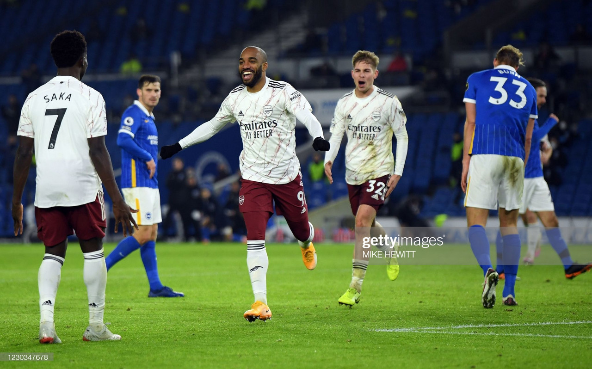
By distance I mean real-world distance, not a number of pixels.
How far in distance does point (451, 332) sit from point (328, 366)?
106 inches

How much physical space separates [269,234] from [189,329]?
29.6 metres

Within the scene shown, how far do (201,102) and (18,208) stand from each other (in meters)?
40.6

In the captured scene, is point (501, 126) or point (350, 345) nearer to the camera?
point (350, 345)

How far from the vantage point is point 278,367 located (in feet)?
30.3

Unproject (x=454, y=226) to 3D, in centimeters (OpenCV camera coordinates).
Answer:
(377, 101, 3816)

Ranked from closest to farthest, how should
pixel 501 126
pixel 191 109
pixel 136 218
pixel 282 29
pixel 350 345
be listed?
1. pixel 350 345
2. pixel 501 126
3. pixel 136 218
4. pixel 191 109
5. pixel 282 29

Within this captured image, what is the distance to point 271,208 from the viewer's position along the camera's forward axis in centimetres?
1377

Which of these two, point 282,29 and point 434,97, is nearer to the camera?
point 434,97

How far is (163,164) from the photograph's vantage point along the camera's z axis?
48719 mm

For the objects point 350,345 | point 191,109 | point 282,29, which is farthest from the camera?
point 282,29

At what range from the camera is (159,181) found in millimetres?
47312

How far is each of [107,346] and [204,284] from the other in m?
9.55

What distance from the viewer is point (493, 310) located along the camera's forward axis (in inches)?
563

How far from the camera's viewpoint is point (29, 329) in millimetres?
12281

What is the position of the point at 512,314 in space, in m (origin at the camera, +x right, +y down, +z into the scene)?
(1.87, 1.12, 13.84)

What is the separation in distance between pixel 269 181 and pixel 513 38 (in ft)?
120

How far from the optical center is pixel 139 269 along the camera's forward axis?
25.5 meters

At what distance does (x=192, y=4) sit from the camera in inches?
2500

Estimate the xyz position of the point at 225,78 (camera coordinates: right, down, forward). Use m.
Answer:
(-2.46, -3.69, 56.00)

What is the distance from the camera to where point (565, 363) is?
938 centimetres

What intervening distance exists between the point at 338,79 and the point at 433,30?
5274 mm
